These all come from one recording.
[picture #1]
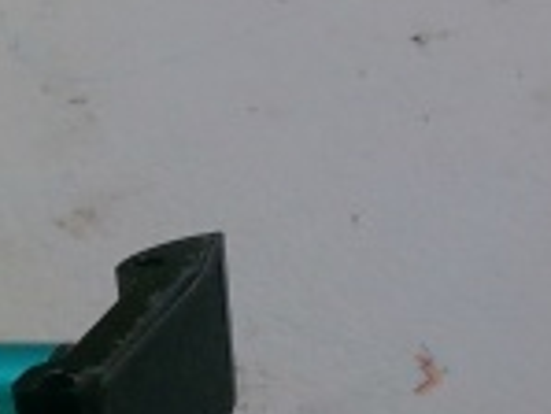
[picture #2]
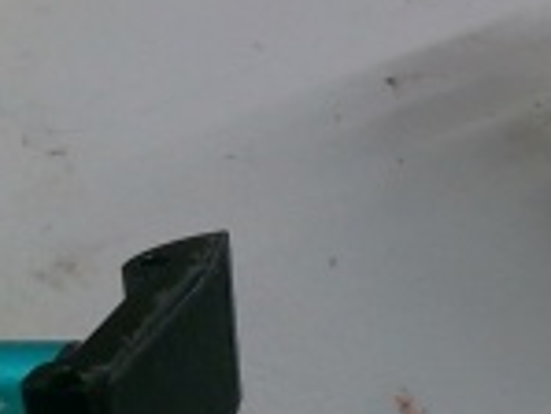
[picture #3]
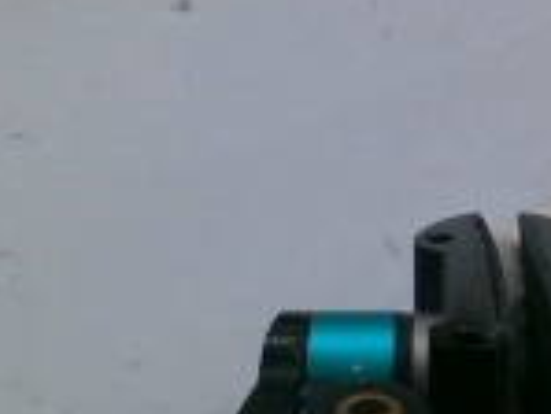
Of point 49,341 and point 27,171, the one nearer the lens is point 49,341.
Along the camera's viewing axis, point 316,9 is 230mm out.
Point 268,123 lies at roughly 204mm from the camera.
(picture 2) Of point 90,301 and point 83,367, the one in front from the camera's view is point 83,367.
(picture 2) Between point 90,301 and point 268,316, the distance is 48mm.
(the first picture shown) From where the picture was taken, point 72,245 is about 222mm away.
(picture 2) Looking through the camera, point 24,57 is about 324mm away.
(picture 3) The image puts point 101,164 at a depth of 202mm.
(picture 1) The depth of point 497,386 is 173mm.
